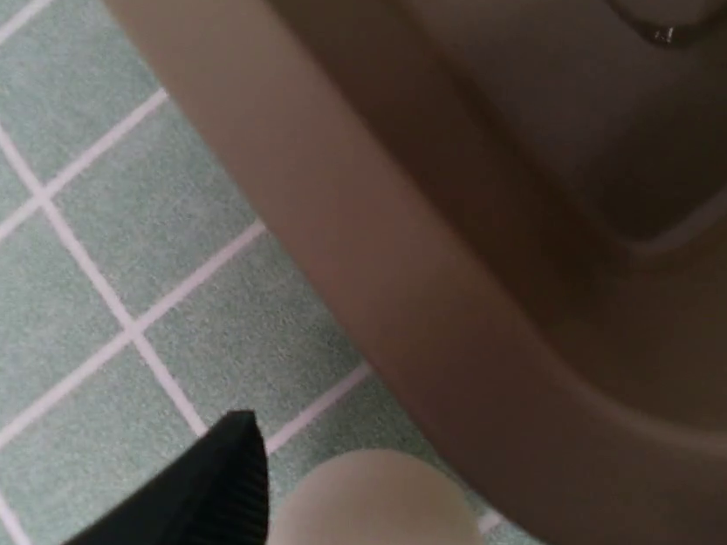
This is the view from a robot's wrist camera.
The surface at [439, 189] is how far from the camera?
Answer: 8.7 cm.
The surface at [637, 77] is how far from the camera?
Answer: 15.8 cm.
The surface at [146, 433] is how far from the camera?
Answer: 18.0 cm.
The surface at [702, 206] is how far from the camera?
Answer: 15.1 cm.
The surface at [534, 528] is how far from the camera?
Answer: 7.1 cm.
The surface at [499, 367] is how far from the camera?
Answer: 7.3 cm.
